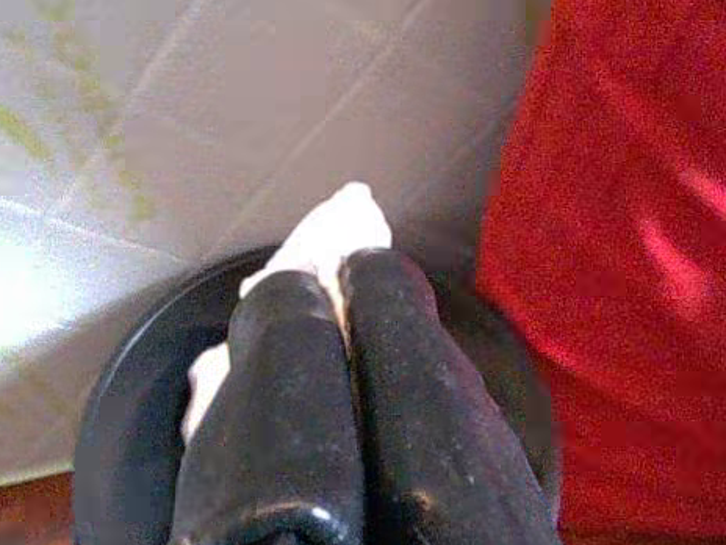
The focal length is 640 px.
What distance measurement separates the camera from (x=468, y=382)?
2.67 inches

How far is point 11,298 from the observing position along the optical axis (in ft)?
1.410

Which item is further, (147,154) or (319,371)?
(147,154)

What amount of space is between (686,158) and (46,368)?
476 millimetres

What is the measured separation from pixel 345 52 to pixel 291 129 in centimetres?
5.9

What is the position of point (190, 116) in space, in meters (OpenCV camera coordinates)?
(-0.100, -0.090, 0.362)

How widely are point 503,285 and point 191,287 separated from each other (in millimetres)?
219

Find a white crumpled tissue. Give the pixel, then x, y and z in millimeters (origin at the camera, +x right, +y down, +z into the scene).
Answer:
[326, 234], at (-6, -7, 110)

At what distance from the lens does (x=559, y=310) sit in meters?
0.383

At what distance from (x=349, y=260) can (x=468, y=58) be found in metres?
0.329

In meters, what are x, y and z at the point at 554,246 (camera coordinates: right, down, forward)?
(0.103, -0.014, 0.350)

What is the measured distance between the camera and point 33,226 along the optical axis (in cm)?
38.7

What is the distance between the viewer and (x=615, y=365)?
0.399m

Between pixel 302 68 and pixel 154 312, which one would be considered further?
pixel 154 312

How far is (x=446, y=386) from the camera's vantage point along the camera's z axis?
0.215ft

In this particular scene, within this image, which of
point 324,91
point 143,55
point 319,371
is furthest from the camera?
point 324,91

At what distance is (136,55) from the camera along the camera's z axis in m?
0.322

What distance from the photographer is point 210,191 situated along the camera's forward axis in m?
0.414
